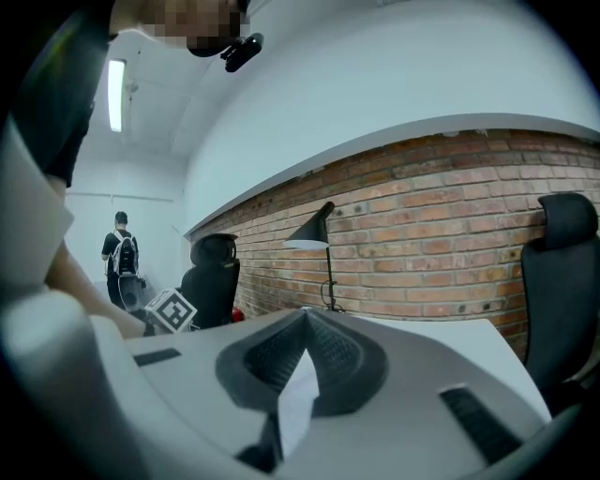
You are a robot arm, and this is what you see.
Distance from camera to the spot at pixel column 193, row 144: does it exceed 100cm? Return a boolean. True
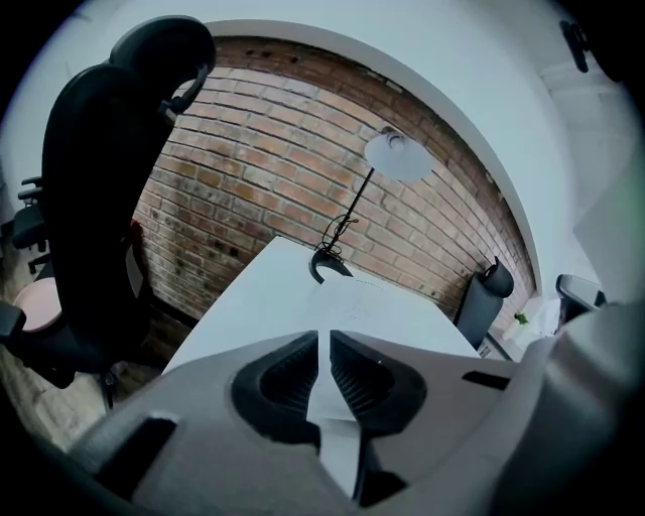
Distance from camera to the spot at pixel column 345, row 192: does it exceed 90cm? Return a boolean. False
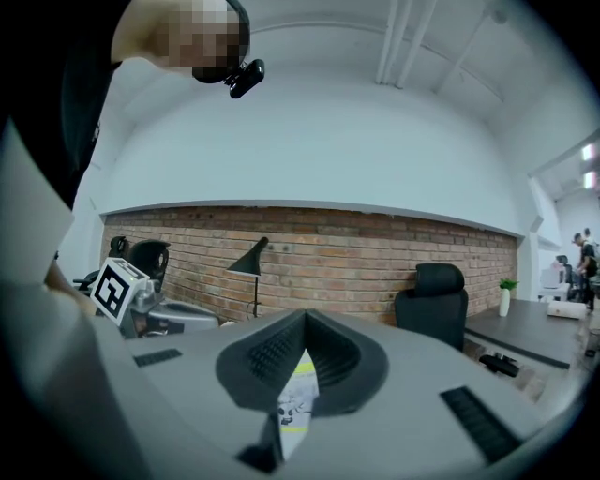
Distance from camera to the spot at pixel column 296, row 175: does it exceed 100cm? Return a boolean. False
